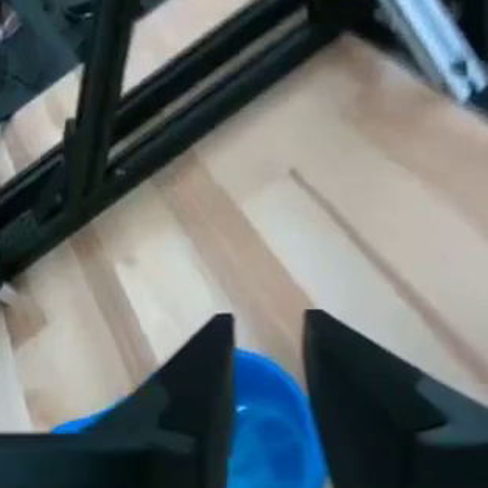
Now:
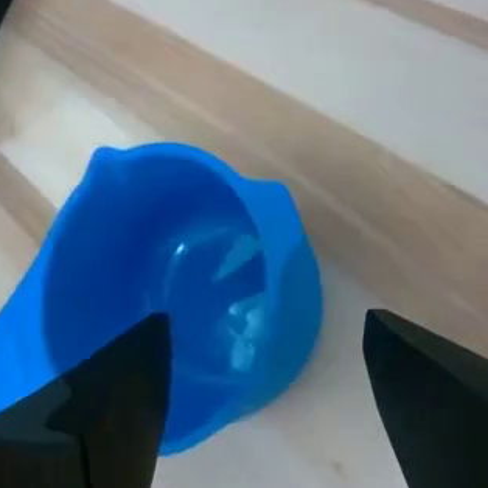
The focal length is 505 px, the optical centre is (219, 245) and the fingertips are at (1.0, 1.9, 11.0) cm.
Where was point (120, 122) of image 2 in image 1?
[214, 292]
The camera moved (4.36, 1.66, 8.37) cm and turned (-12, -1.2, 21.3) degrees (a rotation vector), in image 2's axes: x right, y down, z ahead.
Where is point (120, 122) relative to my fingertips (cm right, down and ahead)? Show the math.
In image 1: (214, 292)
Lens distortion: small
With the camera's turn undone = (214, 292) rotated by (12, 1.2, -21.3) degrees = (222, 185)
Parallax in x = 222 - 120 = 102 px
Pixels from centre = 222 - 219 = 3 px
Depth = (focal length * move right - pixels from centre * move ahead) / parallax = (505 * 4.36 - 3 * 8.37) / 102 = (2201.8 - 25.11) / 102 = 2176.69 / 102 = 21.3 cm
Right of the camera = (x - centre x) * depth / focal length = (120 - 219) * 21.3 / 505 = -4.2 cm
Down from the camera = (y - centre y) * depth / focal length = (122 - 245) * 21.3 / 505 = -5.2 cm
From the fingertips = (right, down, depth) - fingertips = (-4.2, -5.2, 21.3) - (1.0, 1.9, 11.0) = (-5.2, -7.1, 10.3) cm
Is that point where the fingertips would close? no
